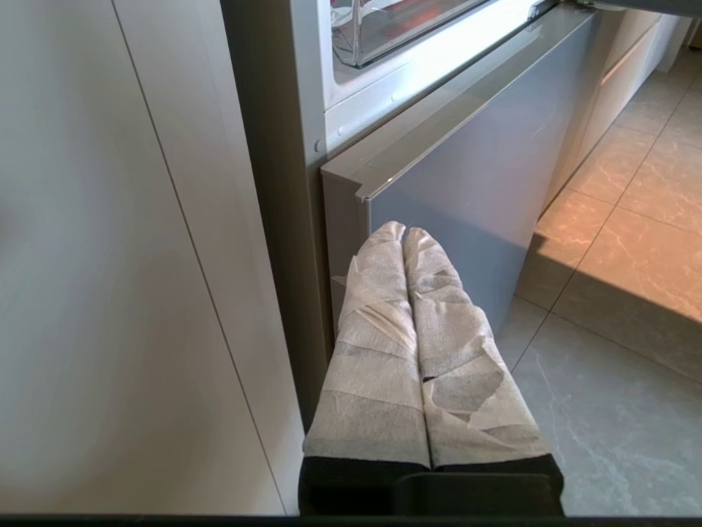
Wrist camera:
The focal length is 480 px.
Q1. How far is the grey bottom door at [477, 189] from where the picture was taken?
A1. I'd say 56.5 cm.

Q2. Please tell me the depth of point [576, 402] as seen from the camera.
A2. I'd say 109.9 cm.

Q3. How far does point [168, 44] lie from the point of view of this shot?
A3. About 26.7 cm from the camera.

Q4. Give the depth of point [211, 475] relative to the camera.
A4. Approximately 53.1 cm.

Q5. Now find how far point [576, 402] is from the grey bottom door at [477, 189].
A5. I get 76.8 cm.

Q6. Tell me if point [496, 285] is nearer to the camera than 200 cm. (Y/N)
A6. Y

